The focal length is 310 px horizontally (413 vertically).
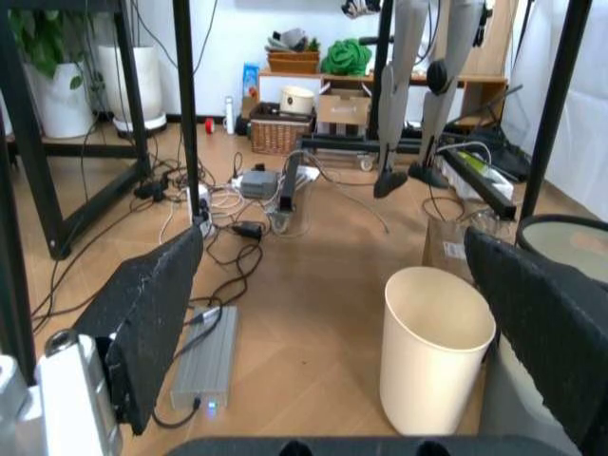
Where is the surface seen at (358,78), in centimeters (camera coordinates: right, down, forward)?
(41.1, -81.0, 219.1)

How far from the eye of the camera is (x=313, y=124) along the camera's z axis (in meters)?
2.118

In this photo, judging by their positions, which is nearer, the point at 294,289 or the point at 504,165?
the point at 294,289

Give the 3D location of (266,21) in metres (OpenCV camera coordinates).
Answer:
(-0.272, -1.227, 2.405)

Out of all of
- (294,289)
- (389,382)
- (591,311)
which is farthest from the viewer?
(294,289)

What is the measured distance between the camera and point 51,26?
213.8cm

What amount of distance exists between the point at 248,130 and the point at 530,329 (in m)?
2.440

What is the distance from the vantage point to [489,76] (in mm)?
2119

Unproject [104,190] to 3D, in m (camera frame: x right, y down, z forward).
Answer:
(-0.950, -0.142, 1.476)

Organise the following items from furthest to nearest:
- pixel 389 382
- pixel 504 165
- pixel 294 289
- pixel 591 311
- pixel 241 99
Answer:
pixel 241 99 → pixel 504 165 → pixel 294 289 → pixel 389 382 → pixel 591 311

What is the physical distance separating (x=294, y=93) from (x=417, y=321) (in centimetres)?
157.7

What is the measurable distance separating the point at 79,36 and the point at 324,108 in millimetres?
1900

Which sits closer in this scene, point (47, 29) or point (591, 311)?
point (591, 311)

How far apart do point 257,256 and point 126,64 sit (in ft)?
3.642

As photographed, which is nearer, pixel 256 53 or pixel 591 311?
pixel 591 311

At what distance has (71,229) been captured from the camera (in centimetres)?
124.1

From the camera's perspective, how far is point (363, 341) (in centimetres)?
92.3

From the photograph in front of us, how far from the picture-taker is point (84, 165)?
6.289ft

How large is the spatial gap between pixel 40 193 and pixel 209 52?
1.756 m

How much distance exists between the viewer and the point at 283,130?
2.069 m

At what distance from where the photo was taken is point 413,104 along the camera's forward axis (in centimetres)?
219.4

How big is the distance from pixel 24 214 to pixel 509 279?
1942mm

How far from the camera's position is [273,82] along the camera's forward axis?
2.264 metres
